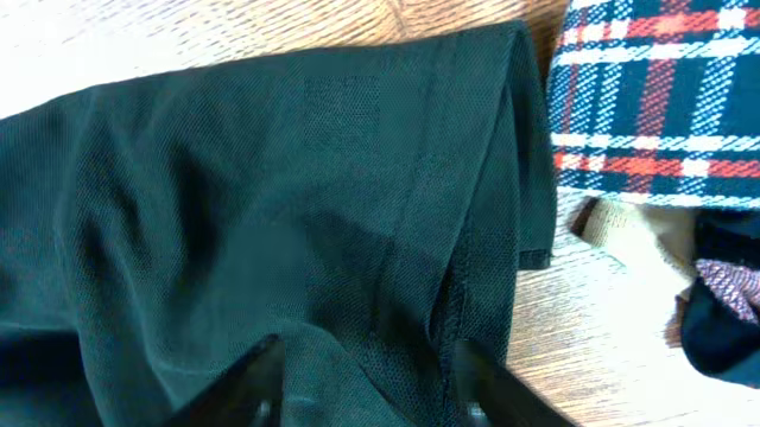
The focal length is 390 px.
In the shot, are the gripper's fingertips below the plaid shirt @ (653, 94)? yes
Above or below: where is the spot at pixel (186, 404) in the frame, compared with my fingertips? below
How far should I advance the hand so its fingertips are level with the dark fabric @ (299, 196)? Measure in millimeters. 48
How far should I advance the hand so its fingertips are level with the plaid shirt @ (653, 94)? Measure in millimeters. 31
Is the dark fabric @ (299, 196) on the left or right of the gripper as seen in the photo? left
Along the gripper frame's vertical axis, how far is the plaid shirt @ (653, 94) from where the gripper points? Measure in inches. up 2.3
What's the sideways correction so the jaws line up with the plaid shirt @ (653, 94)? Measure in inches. right 2.8
